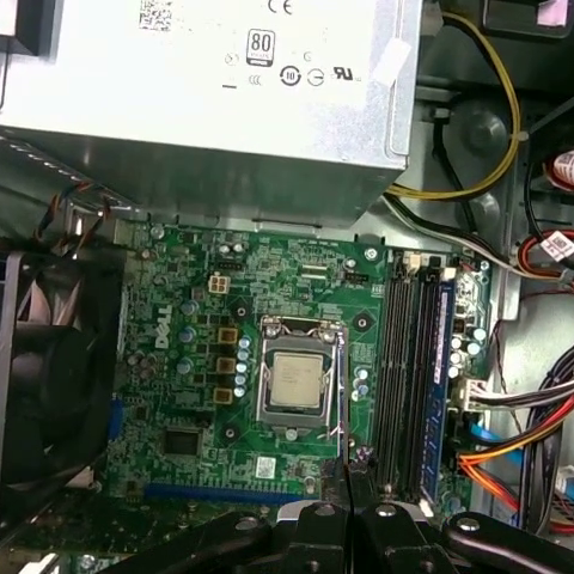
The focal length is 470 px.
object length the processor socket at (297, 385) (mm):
68
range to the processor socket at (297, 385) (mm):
287
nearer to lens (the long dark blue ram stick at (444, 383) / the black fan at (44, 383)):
black fan
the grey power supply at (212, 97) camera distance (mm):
151
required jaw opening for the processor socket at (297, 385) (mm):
47
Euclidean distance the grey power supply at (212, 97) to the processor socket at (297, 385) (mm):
182
